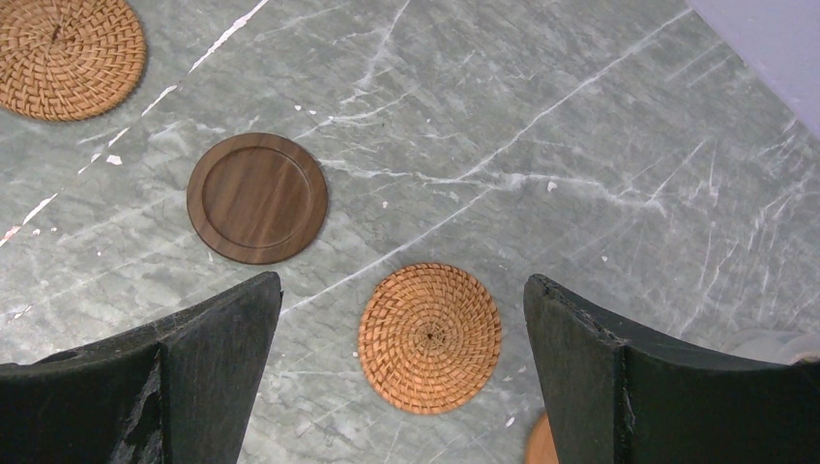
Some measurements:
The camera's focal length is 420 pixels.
the woven coaster at (431,323) z distance from camera: 303 millimeters.
the woven coaster at (431,323) aperture needed: 106 millimeters.
the dark wooden coaster at (257,188) width (real): 90 millimeters.
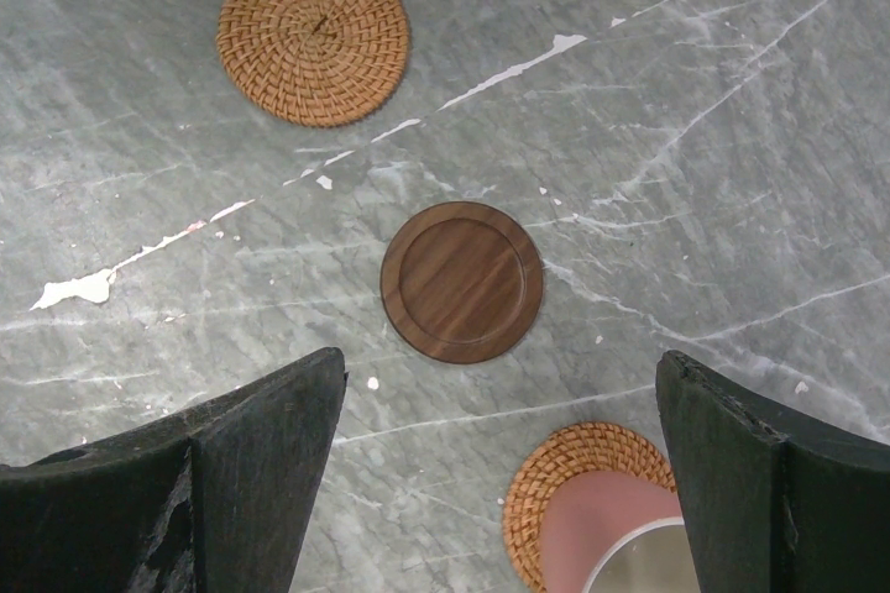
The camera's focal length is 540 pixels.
the woven coaster at (312,52) z distance from camera: 287 millimeters.
the wooden coaster at (461,277) aperture needed: 89 millimeters.
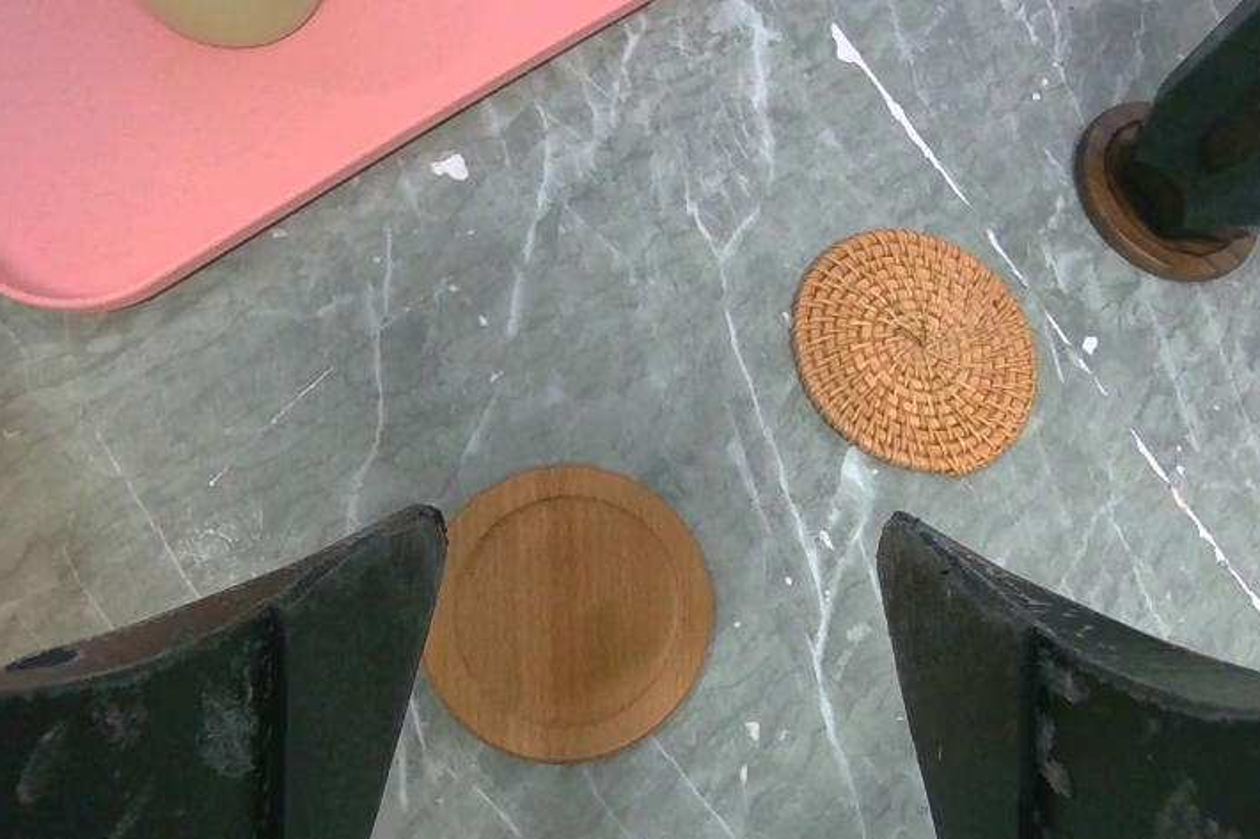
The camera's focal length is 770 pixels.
the wooden coaster at (567,642) z distance from camera: 234 millimeters.
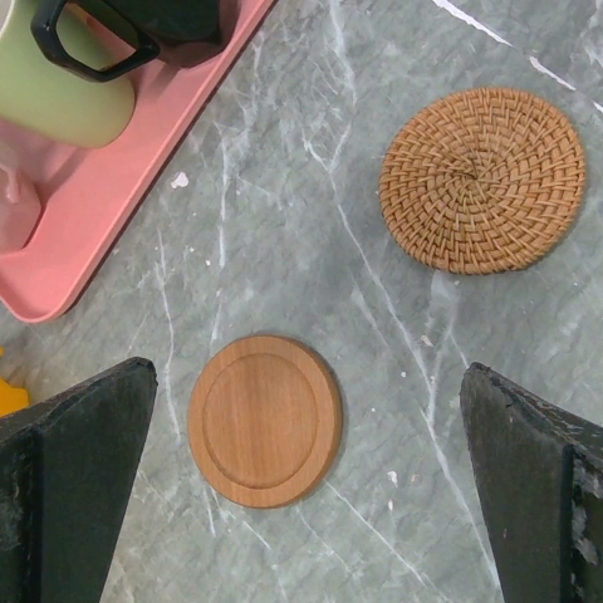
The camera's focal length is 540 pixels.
the woven coaster at (485,168) z distance from camera: 265 millimeters.
